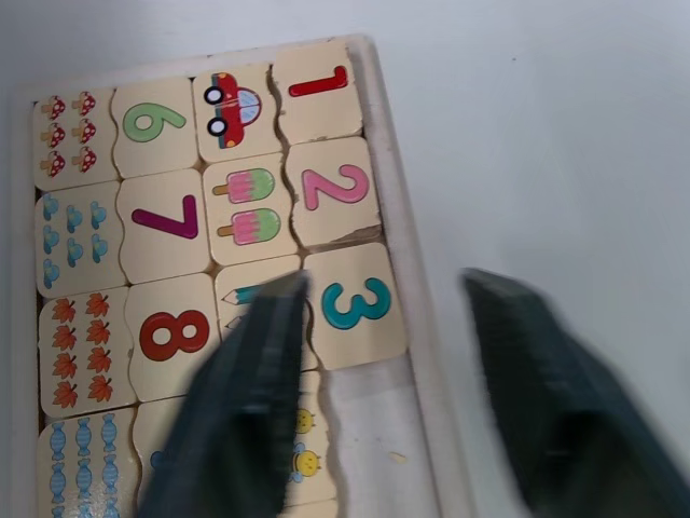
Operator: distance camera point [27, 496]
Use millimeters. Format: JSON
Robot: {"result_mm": 122}
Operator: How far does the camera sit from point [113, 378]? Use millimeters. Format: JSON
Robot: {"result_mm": 127}
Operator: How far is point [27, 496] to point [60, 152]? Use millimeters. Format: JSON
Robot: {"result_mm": 107}
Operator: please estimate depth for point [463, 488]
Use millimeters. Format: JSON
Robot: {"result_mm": 124}
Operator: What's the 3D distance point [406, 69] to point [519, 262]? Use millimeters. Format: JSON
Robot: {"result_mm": 79}
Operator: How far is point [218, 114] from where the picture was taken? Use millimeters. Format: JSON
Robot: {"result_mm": 144}
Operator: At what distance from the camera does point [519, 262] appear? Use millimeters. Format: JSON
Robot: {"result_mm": 138}
